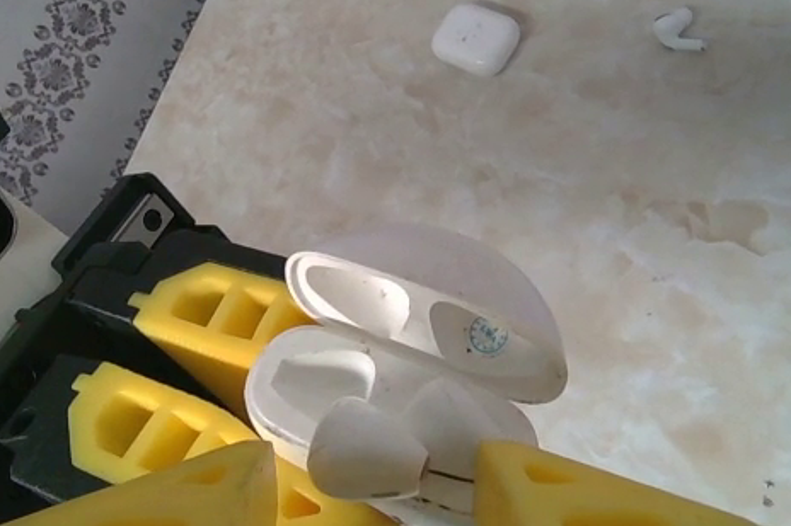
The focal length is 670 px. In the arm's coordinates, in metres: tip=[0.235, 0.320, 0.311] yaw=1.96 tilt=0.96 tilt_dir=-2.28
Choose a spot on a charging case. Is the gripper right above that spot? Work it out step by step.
Charging case: pixel (295, 392)
Where the gripper would land: (390, 473)
Offset right in the image ≈ -0.018 m
Offset up in the image ≈ 0.013 m
Image right, in the arm's axes = (cos(yaw), sin(yaw)) = (cos(1.96), sin(1.96)) = (-0.379, 0.925)
Image up, in the arm's axes = (-sin(yaw), cos(yaw)) = (-0.925, -0.379)
Move = offset right × image right + offset up × image up = -0.018 × (-0.379, 0.925) + 0.013 × (-0.925, -0.379) = (-0.005, -0.022) m
Goal = tip + move = (0.235, 0.320) + (-0.005, -0.022) = (0.230, 0.298) m
Distance to move = √((-0.005)² + (-0.022)²) = 0.023 m
Lined up (within 0.02 m)? 0.023 ≥ 0.02, so no
